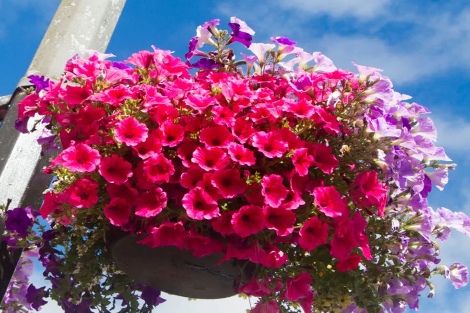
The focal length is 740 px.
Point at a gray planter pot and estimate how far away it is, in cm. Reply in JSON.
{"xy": [177, 269], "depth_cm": 117.0}
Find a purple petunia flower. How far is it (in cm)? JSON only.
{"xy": [19, 221], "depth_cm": 129.0}
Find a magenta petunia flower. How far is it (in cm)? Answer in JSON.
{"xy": [79, 158], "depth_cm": 108.7}
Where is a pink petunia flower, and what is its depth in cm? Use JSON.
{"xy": [166, 236], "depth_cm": 107.7}
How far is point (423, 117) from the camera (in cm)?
122.8
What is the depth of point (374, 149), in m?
1.110
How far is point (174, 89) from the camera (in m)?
1.140
